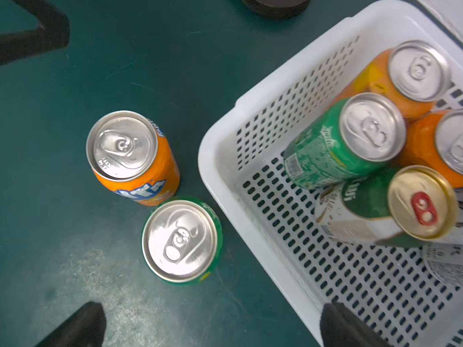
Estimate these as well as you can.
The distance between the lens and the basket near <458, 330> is 25.7 centimeters.
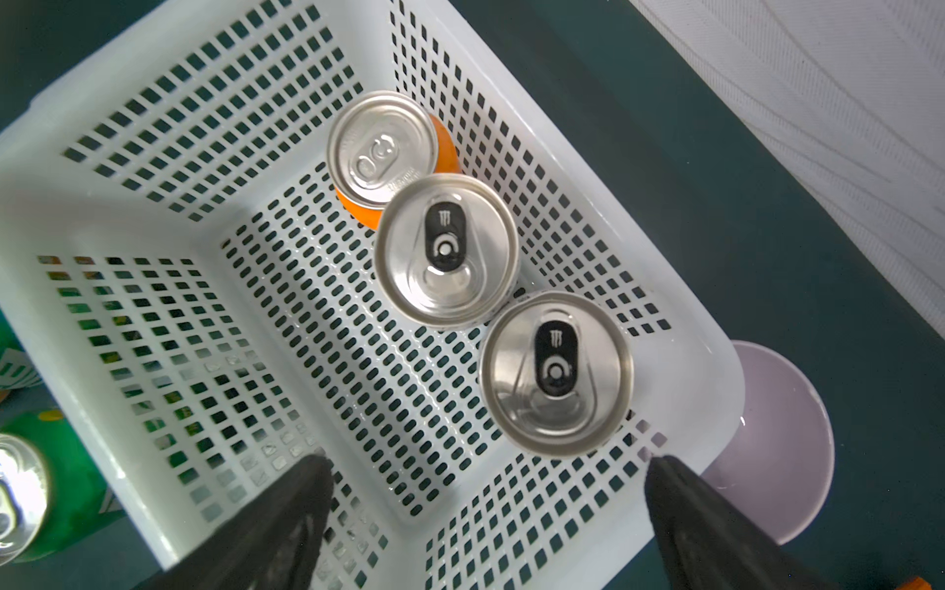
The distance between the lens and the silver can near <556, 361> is 11.9 centimeters.
